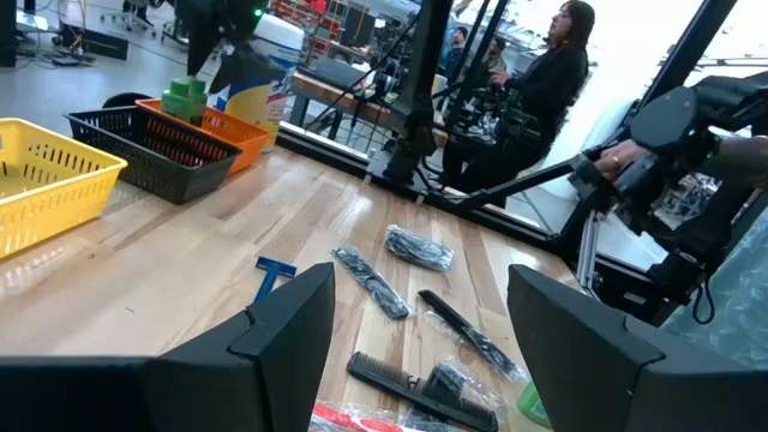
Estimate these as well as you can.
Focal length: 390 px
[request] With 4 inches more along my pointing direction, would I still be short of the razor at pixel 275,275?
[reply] yes
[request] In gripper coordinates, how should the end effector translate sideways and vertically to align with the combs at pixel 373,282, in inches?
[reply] To center the combs at pixel 373,282 on the tool axis, the gripper moves 1.0 inches to the left and 6.3 inches down.
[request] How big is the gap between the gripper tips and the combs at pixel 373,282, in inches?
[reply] Measured from the fingertips, the combs at pixel 373,282 is 13.2 inches away.
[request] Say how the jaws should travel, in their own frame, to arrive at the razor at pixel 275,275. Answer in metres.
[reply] Measured from the fingertips in the tool frame, the razor at pixel 275,275 lies 0.119 metres to the left, 0.125 metres down and 0.242 metres forward.
